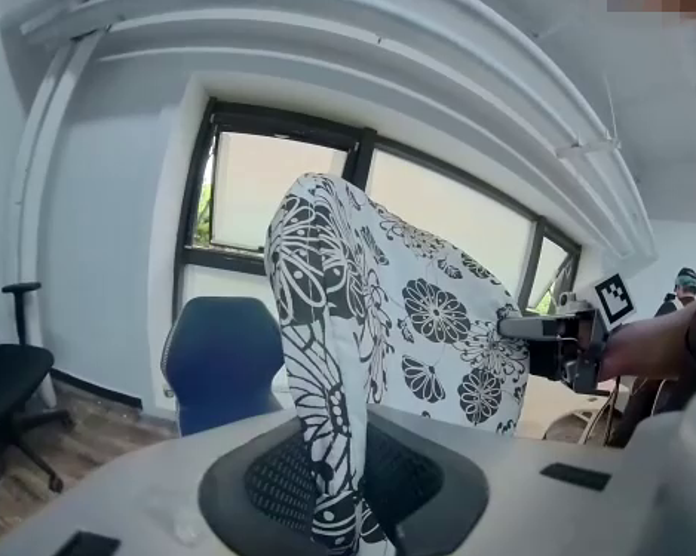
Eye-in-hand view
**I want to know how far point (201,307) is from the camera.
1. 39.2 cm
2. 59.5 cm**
2

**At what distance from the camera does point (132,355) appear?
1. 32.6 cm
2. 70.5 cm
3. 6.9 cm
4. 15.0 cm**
2

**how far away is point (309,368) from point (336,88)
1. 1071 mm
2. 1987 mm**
1

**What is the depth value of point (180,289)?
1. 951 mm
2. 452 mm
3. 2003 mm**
1

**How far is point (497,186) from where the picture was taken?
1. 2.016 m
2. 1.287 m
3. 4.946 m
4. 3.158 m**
2

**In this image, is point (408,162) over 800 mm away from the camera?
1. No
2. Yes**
2

